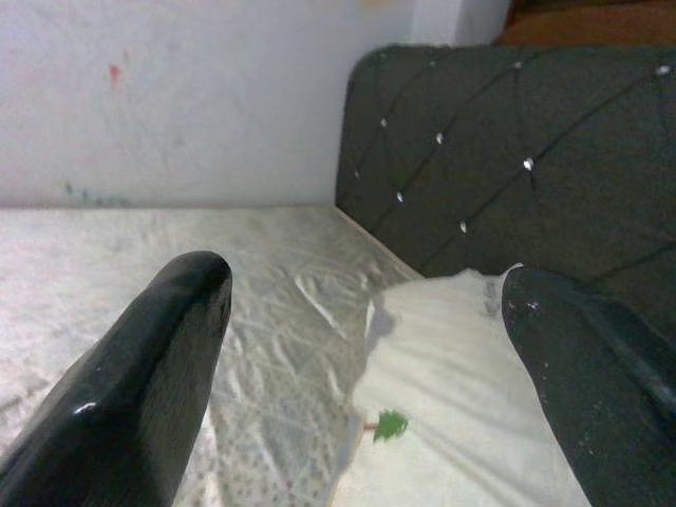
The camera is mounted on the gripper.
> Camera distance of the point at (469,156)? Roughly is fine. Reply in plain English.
About 36 inches from the camera.
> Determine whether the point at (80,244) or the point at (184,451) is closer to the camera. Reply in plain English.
The closer one is the point at (184,451).
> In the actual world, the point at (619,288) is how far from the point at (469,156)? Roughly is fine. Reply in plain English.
Best guess: 16 inches.
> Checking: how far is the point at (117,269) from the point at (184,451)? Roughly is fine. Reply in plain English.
Approximately 39 inches.
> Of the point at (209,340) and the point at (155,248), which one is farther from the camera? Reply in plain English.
Probably the point at (155,248).
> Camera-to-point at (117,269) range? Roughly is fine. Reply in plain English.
Depth: 37 inches.
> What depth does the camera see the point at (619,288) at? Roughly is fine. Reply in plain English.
Looks like 26 inches.
